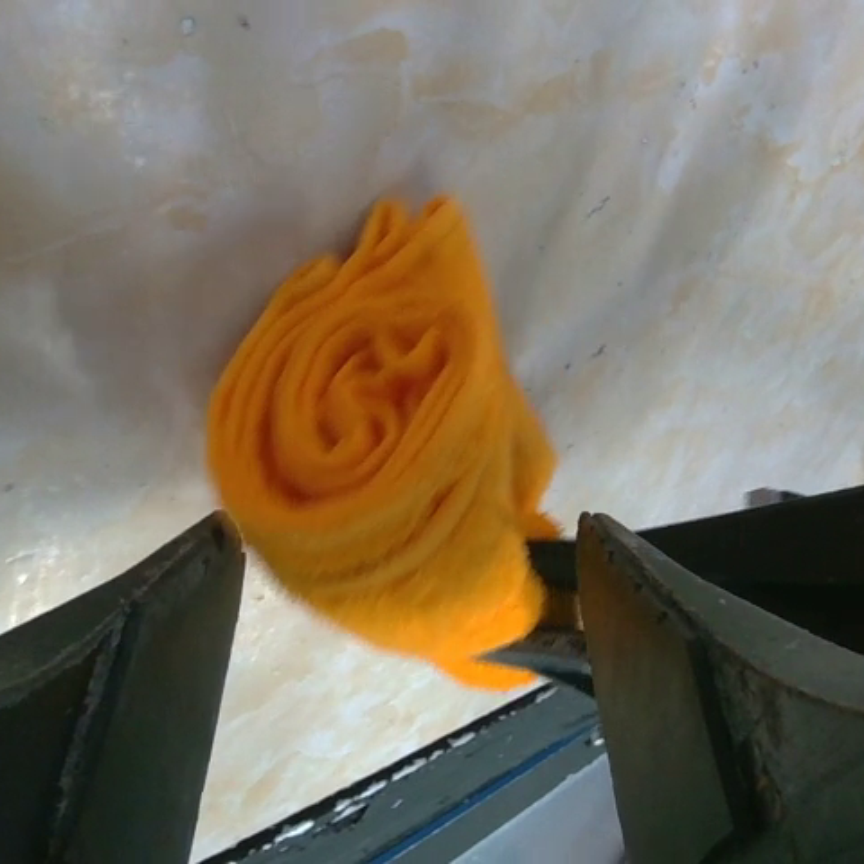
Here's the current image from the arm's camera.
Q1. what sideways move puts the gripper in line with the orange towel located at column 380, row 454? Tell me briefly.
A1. 0.5 centimetres to the left, approximately.

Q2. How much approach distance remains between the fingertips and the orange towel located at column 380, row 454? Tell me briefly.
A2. Approximately 0.6 centimetres.

